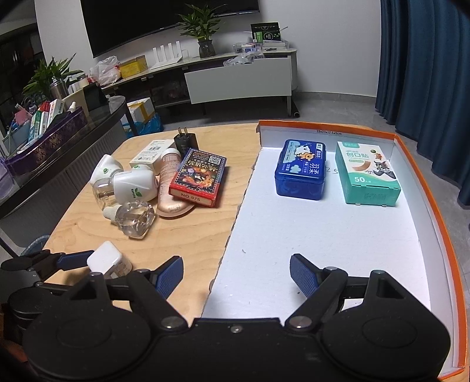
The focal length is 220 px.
Sweeping your eyes across from the left edge, would the green box seen at (367, 176) be seen after or before the midpoint?
Options: before | after
after

Sliding the green box seen at (367, 176) straight sideways out of the frame, which way is the longer trip, left or right?
Options: right | left
left

